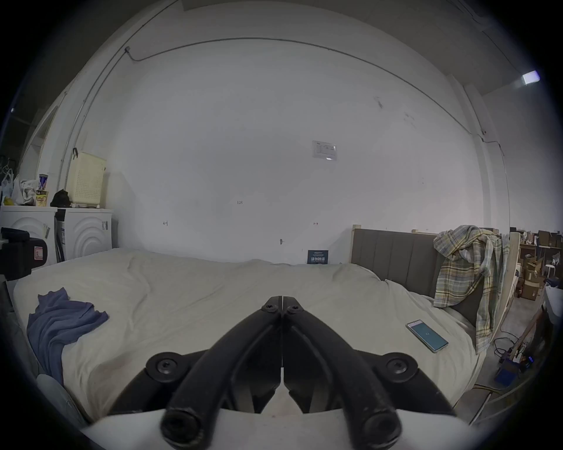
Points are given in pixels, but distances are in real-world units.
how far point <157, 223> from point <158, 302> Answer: ~0.99 metres
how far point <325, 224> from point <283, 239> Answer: ~0.37 metres
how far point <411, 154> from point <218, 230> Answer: ~2.19 metres
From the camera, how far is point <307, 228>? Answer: Approximately 1.32 metres.
